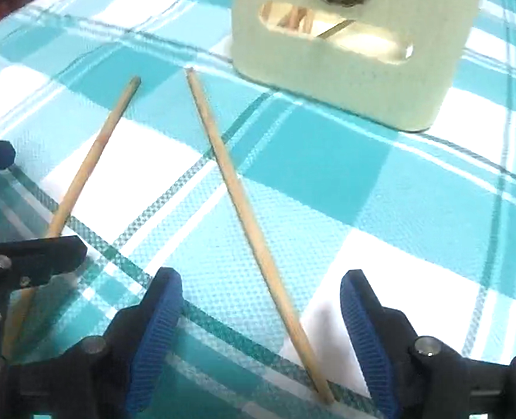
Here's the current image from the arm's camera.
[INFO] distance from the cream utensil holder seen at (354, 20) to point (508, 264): 0.161 m
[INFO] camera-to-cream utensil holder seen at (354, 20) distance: 0.176 m
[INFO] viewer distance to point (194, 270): 0.163 m
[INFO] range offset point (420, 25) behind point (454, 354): 0.085 m
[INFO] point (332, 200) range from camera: 0.187 m
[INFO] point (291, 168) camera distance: 0.200 m
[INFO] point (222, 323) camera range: 0.149 m
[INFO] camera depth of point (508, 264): 0.162 m
